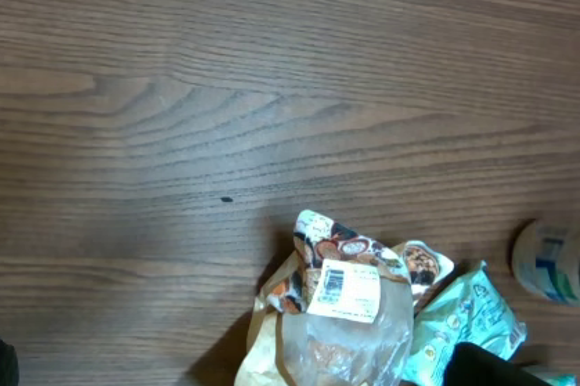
- Exercise: find the lateral displacement from the fingertips to the white label located at column 346, row 291. Answer in cm. A rough figure will do. Don't use digits.
- Right eight centimetres
- How far should I advance the hand so its fingertips are level with the pale green packet located at column 467, row 314 in cm? A rough figure will do. Don't use digits.
- Twenty centimetres
- From the fingertips, how far forward (along the gripper axis) is the white label located at column 346, row 291 in cm? A rough figure will do. Don't use digits.
- Seventeen centimetres
- From the jaws, how far left or right is the pale green packet located at column 467, row 314 in cm? A rough figure will do. Don't use digits.
- Right nineteen centimetres
